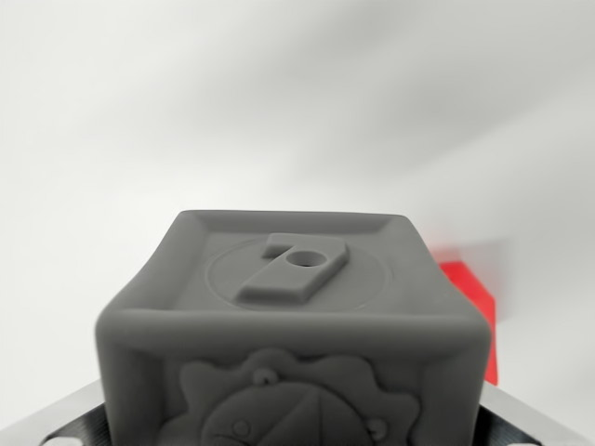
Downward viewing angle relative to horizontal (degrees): 73
